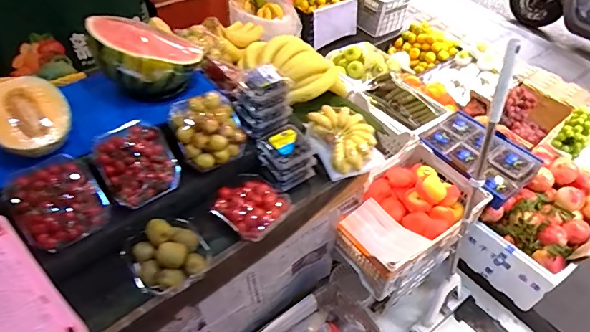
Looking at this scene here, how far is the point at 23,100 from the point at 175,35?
0.38 metres

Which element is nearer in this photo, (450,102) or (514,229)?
(514,229)

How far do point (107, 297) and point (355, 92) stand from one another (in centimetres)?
135.3

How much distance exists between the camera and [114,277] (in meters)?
0.79

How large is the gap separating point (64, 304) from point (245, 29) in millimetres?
1004

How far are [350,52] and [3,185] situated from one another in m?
1.74

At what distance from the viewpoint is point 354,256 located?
1.43 metres

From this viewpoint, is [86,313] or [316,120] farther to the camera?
[316,120]

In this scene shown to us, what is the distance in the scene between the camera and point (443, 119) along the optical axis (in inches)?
71.14

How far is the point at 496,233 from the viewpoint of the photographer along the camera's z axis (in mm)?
1669

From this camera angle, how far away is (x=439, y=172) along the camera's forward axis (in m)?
1.67

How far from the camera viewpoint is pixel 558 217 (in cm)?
166.0

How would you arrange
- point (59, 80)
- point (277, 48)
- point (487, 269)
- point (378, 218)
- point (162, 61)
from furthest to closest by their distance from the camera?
point (487, 269) → point (378, 218) → point (277, 48) → point (59, 80) → point (162, 61)

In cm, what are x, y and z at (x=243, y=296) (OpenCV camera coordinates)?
(-15.8, 40.4, 128.5)

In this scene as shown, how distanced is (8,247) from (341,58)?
183.1 cm

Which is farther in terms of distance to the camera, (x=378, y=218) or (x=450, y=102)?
(x=450, y=102)

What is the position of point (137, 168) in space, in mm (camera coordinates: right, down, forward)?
(-310, 4, 823)

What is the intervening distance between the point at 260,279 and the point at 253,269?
7.9 cm

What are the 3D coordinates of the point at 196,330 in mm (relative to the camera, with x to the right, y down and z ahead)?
(-286, 479, 1203)

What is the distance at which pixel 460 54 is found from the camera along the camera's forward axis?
7.959ft

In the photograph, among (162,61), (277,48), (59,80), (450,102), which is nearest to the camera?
(162,61)

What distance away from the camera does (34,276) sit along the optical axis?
2.153ft

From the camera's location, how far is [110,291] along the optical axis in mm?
776
